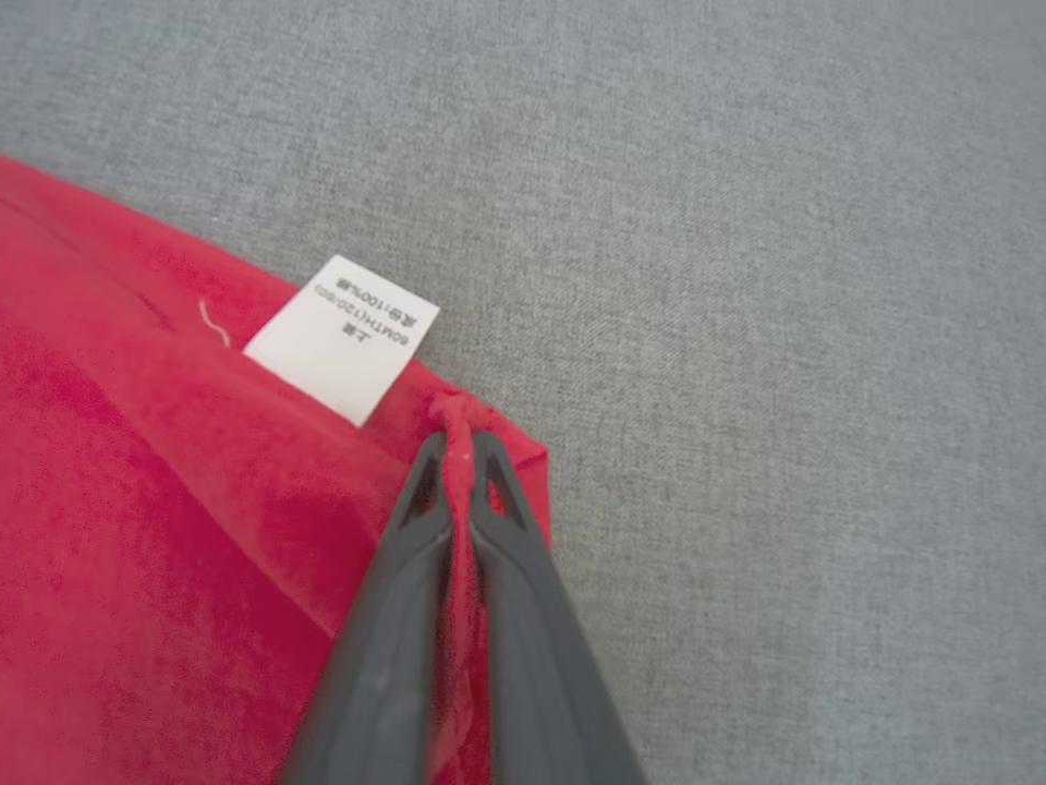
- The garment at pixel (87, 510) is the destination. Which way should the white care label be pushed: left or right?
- Left
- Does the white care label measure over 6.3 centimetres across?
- No
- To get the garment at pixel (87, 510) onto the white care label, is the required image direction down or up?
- Up
